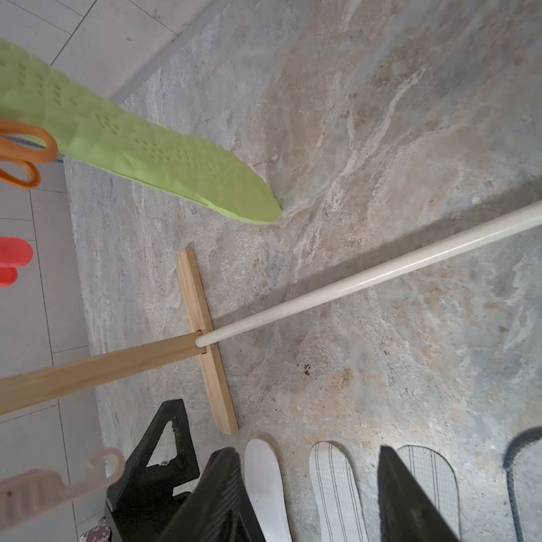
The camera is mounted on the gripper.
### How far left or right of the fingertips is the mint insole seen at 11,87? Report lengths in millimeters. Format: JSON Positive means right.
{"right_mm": -143}

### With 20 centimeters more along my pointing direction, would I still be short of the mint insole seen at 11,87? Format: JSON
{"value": false}

